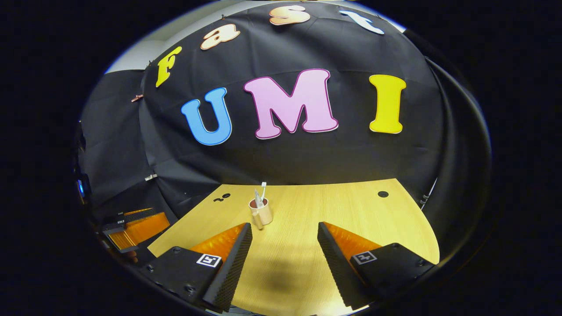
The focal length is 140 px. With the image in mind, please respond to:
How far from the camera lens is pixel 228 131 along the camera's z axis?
645 millimetres

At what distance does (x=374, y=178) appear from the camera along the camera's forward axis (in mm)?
625

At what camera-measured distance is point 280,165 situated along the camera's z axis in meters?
0.695

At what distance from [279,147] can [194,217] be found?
593mm

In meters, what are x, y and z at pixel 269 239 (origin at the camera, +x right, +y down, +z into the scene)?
(-0.045, 0.307, 0.424)

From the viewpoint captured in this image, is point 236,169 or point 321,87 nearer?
point 321,87

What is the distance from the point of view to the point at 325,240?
0.361ft

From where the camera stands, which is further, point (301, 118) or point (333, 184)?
point (333, 184)

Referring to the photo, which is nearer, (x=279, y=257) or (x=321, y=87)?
(x=279, y=257)

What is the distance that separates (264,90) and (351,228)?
67.5 centimetres

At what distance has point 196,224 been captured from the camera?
518mm

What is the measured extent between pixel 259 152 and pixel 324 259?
0.575 metres

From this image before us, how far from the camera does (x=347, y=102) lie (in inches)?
19.12

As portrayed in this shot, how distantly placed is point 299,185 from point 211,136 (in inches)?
21.73

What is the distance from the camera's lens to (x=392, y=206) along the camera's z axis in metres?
0.416

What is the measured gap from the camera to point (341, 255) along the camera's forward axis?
0.253 feet

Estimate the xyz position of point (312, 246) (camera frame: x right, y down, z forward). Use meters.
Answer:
(0.093, 0.298, 0.357)

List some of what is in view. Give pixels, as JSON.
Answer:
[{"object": "toothpaste tube", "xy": [257, 198]}]
